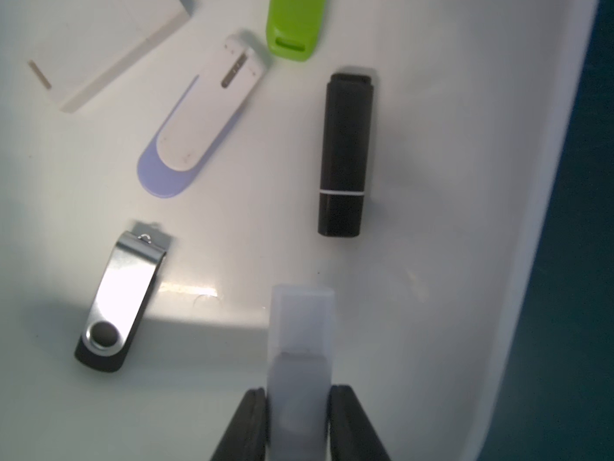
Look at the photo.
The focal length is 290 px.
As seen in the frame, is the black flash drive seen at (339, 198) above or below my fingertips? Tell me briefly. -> The black flash drive seen at (339, 198) appears above the fingertips in the frame.
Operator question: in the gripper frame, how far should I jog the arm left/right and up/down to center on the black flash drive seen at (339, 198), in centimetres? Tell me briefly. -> Move 2.1 centimetres right and 4.9 centimetres up.
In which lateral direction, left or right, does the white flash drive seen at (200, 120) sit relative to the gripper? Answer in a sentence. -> The white flash drive seen at (200, 120) lies to the gripper's left.
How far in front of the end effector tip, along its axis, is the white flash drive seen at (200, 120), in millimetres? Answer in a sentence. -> For the fingertips to be even with the white flash drive seen at (200, 120), the arm must advance 58 millimetres.
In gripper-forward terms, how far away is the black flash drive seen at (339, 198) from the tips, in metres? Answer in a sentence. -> The forward offset of the black flash drive seen at (339, 198) from the gripper's fingertips along the gripper's axis is 0.058 metres.
